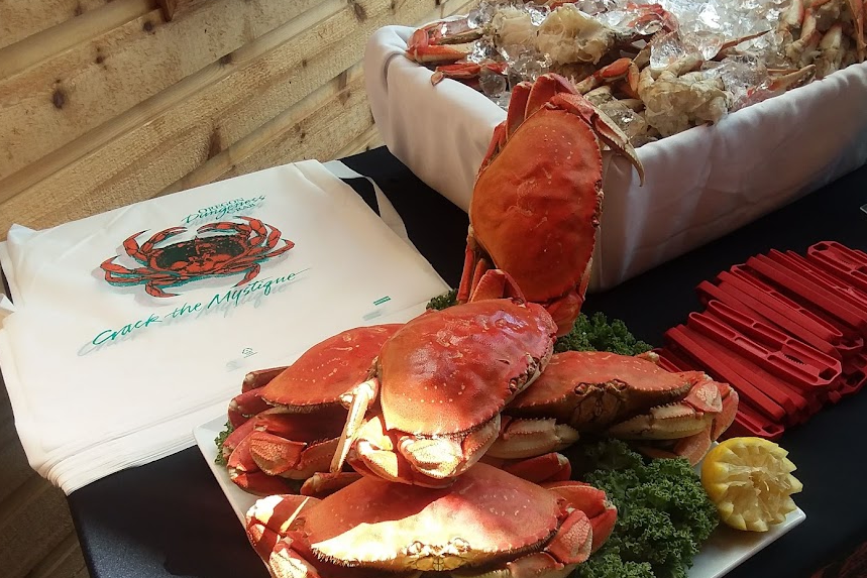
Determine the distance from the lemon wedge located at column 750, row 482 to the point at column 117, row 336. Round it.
54 cm.
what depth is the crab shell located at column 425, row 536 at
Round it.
67 cm.
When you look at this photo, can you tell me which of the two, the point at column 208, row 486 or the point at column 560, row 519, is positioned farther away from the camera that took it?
The point at column 208, row 486.
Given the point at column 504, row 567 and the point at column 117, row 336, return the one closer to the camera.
The point at column 504, row 567.
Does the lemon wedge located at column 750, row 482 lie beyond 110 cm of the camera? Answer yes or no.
No.
